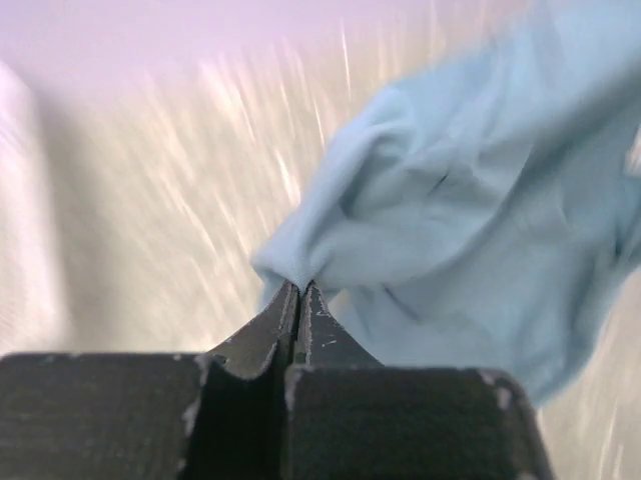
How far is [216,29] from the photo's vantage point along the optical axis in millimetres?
508

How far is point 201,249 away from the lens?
1.480 feet

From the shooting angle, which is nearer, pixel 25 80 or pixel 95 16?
pixel 95 16

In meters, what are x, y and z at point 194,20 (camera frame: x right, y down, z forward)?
(-0.155, -0.277, 0.484)

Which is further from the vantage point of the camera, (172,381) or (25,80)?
(25,80)

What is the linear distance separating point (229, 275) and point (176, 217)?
97mm

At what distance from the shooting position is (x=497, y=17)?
1.988 feet

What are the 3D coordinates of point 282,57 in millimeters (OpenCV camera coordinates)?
(-51, -262, 550)

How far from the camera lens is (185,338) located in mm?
417

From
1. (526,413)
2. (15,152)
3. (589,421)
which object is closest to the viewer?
(526,413)

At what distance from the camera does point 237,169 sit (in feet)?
1.602

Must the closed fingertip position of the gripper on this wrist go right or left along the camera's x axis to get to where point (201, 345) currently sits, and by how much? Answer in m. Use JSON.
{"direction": "left", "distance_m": 0.119}

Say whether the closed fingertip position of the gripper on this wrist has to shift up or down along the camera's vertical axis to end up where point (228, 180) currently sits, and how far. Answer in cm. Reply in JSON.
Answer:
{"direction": "up", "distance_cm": 9.4}

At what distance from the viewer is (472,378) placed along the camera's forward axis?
0.108ft

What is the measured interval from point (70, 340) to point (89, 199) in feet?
0.537

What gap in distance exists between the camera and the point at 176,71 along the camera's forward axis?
0.530 metres

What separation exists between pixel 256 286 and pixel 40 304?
0.749 ft

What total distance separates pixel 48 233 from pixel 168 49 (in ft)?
0.900

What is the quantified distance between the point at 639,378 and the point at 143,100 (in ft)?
2.251

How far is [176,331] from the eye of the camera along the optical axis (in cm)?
41.9

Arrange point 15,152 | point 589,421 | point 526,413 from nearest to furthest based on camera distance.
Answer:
point 526,413 → point 589,421 → point 15,152

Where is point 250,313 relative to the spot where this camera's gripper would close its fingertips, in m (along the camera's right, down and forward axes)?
(-0.069, 0.060, 0.282)

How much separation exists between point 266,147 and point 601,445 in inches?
19.88

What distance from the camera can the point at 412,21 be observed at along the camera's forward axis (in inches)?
23.23

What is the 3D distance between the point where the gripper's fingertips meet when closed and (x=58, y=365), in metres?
0.117

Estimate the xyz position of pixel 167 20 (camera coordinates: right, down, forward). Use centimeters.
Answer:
(-18.4, -27.0, 47.1)
